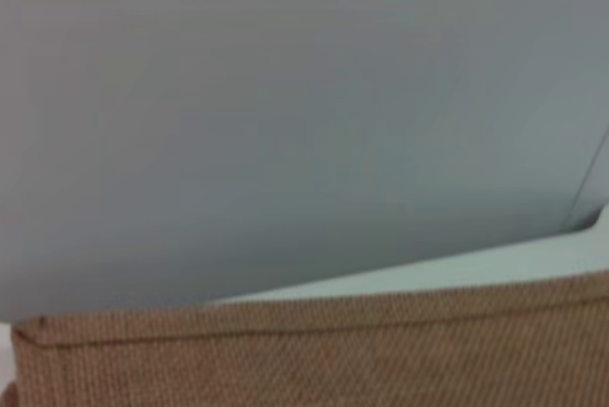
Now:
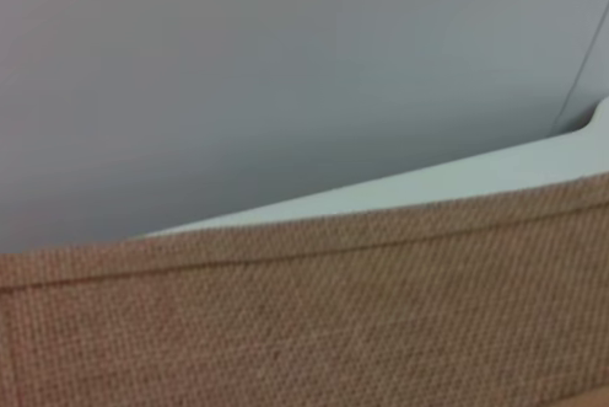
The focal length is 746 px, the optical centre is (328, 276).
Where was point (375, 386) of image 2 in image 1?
out of view
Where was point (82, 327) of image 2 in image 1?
[131, 383]
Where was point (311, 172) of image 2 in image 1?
[334, 264]
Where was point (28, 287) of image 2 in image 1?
[85, 344]
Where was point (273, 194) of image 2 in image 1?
[298, 283]
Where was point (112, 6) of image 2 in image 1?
[171, 108]
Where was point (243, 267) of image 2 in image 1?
[278, 337]
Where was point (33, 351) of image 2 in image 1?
[87, 402]
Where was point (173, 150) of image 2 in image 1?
[211, 237]
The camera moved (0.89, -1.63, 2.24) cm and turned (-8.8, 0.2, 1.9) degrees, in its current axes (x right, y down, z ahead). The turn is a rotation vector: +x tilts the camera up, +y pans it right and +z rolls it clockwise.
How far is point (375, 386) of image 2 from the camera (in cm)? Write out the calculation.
Match in image 1: out of view, so can't triangulate
Depth ≈ 23.4 cm
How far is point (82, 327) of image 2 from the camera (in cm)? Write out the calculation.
Match in image 1: (131, 383)
Lens distortion: small
With the camera's turn undone = (131, 383) rotated by (8.8, -0.2, -1.9) degrees = (132, 274)
Parallax in y = 274 - 327 = -53 px
Pixels from centre = 274 - 276 = -2 px
Depth = (focal length * move down - pixels from centre * move ahead) / parallax = (746 * (-1.63) - (-2) * 2.24) / (-53) = (-1215.98 - (-4.48)) / (-53) = -1211.5 / (-53) = 22.9 cm
